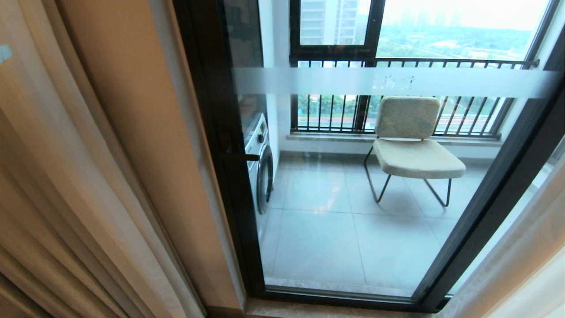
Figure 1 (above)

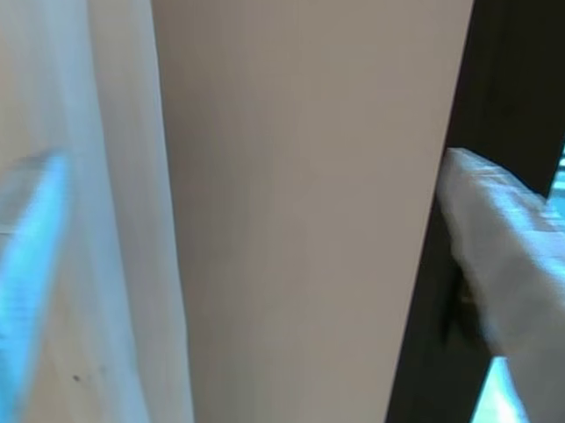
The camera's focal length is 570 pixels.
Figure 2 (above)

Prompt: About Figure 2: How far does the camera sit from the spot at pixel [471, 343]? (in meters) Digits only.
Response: 0.545

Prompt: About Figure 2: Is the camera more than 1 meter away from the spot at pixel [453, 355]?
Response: No

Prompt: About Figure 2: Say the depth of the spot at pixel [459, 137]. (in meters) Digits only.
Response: 0.445

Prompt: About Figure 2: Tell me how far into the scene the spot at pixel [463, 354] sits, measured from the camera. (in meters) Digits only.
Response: 0.552

